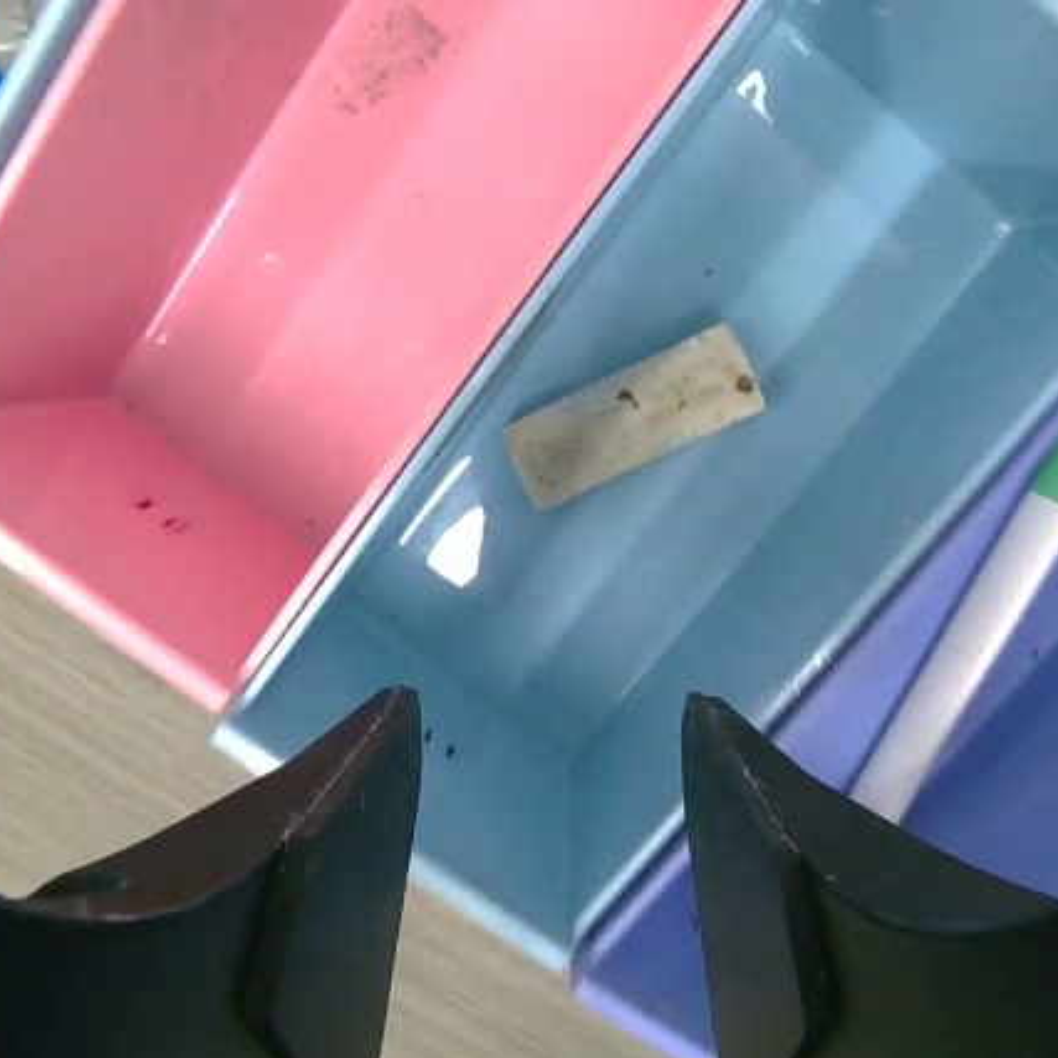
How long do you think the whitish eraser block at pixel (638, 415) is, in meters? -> About 0.054 m
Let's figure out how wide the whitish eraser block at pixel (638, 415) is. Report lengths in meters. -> About 0.020 m
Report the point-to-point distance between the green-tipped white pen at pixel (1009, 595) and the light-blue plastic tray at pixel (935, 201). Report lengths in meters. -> About 0.087 m
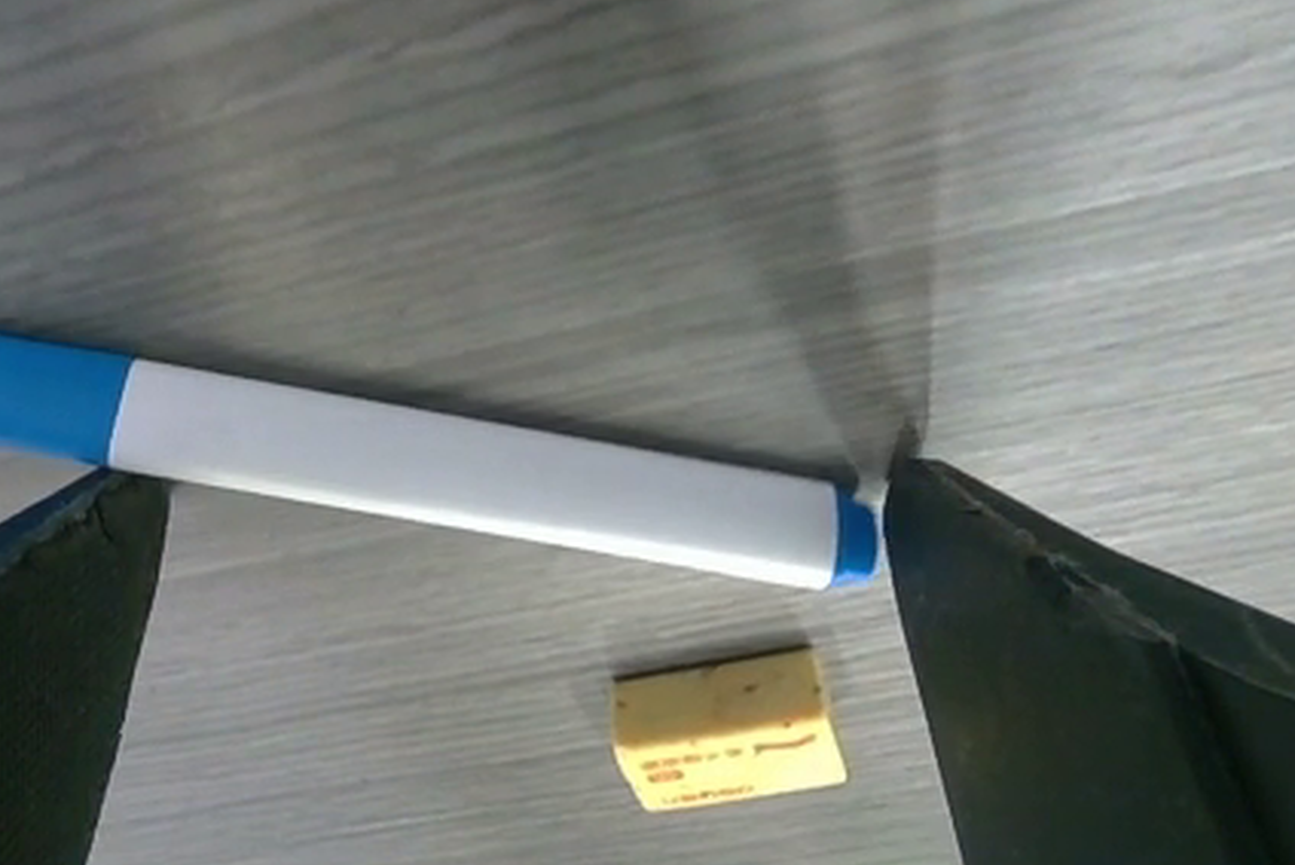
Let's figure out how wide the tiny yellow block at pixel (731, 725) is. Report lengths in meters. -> About 0.032 m
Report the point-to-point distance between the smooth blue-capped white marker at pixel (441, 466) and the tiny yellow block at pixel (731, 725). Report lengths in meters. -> About 0.067 m
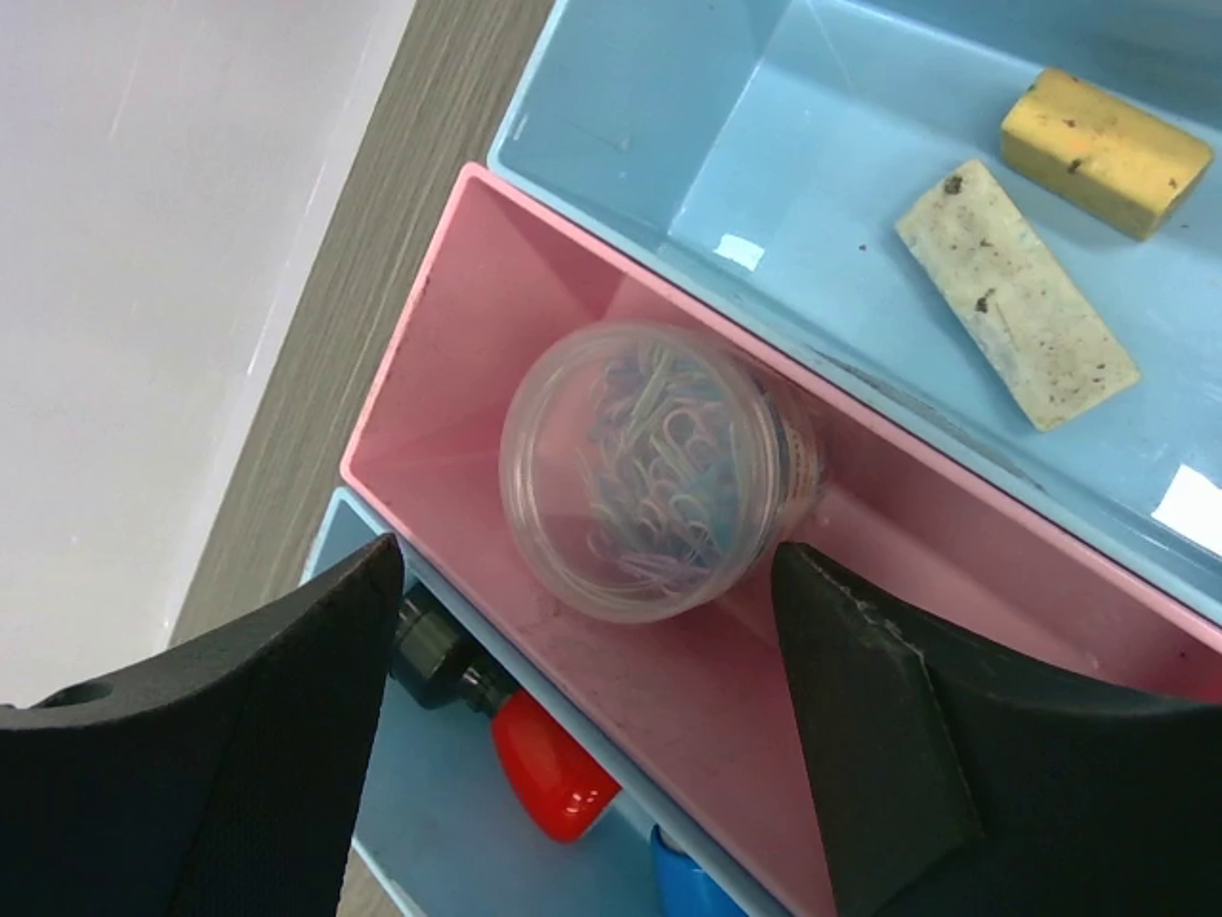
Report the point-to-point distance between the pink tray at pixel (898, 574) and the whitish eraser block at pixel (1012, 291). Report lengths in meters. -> About 0.066 m
